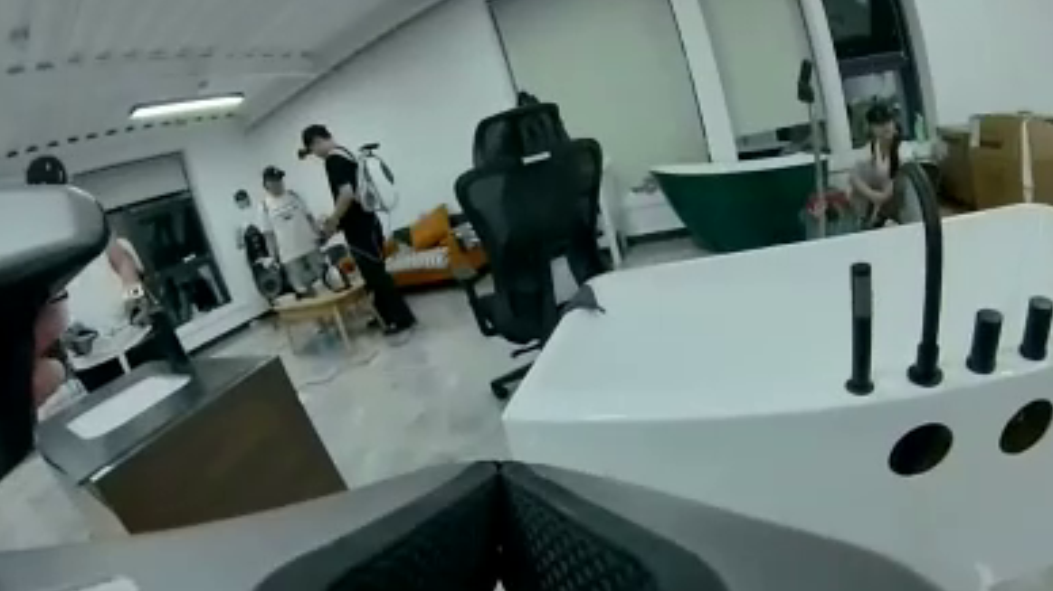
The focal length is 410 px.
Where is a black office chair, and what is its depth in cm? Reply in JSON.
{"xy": [530, 215], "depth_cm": 132.3}
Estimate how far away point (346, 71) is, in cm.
428.5
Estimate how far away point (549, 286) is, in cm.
137.9
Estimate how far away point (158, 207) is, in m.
4.190
